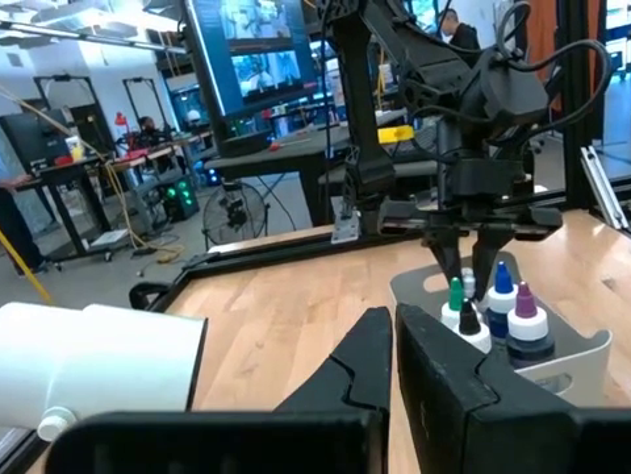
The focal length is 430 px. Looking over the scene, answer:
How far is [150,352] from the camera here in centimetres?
32.9

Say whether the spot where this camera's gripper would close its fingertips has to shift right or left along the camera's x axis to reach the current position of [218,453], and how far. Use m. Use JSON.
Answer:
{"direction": "left", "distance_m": 0.027}

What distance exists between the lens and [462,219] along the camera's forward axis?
1.371ft

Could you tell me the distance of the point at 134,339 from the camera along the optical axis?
33.2 cm

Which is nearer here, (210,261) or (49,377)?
(49,377)

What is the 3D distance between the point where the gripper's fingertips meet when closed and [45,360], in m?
0.298

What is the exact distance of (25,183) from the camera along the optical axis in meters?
3.892

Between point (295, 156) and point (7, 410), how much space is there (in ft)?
3.111

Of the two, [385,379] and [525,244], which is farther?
[525,244]

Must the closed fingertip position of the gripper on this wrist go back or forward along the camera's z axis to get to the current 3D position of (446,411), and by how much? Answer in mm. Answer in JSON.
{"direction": "back", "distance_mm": 40}

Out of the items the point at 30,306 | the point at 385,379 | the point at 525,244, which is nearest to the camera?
the point at 385,379

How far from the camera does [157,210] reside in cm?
479.7

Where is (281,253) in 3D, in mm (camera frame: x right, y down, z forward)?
(-61, 31, 810)

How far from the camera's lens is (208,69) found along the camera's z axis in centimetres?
120.6

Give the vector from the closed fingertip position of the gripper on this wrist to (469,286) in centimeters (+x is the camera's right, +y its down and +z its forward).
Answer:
(13.3, 2.8, 29.9)

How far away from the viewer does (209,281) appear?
2.646 feet

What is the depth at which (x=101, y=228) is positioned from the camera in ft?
14.625

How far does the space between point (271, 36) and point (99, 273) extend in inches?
121.74

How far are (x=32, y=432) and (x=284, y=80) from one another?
1.322m

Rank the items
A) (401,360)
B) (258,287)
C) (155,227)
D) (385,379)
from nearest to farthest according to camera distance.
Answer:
(385,379)
(401,360)
(258,287)
(155,227)

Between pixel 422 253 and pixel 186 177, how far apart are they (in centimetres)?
454.6

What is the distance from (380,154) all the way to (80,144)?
13.349 feet

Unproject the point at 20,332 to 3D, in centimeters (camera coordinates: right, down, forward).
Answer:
(-21.1, 6.8, 32.0)

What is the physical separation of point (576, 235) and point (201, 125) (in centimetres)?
513.4

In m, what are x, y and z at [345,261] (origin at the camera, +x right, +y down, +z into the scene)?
(0.053, 0.042, 0.742)

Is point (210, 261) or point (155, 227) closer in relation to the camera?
point (210, 261)

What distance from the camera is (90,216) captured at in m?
4.374
